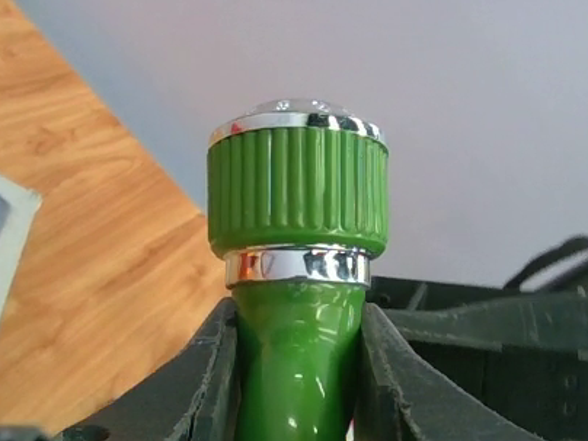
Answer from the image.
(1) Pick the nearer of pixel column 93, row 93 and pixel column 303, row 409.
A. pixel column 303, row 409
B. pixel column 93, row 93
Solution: A
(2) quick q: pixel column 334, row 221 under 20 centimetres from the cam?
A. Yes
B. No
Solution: A
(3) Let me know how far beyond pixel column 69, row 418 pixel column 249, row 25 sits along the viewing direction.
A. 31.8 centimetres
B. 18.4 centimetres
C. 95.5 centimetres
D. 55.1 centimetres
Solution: A
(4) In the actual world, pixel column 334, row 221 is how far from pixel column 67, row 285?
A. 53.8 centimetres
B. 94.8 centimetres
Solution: A
